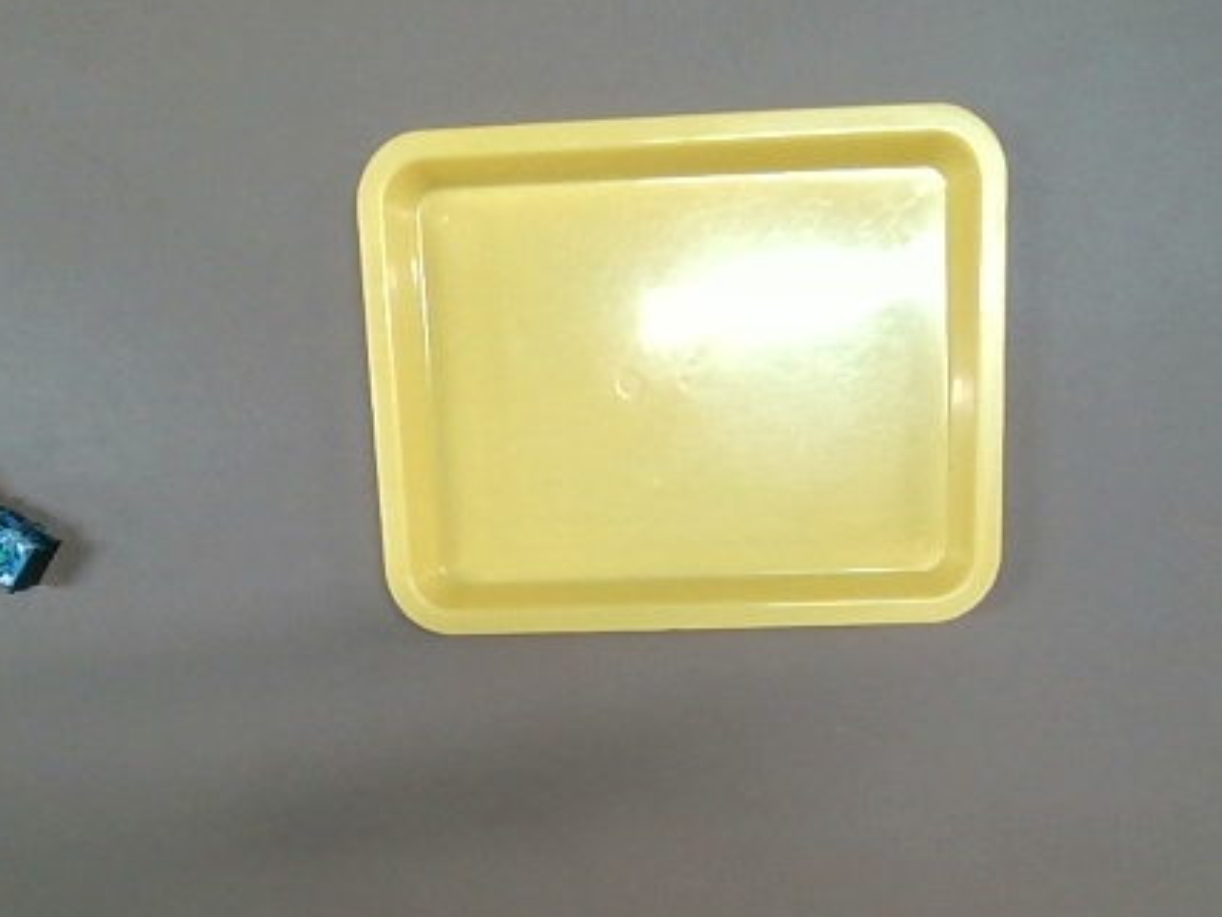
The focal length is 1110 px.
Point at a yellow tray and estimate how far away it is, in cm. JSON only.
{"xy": [689, 352], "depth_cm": 60.2}
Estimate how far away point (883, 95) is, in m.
0.574
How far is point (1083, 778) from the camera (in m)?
0.631
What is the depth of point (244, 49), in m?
0.589
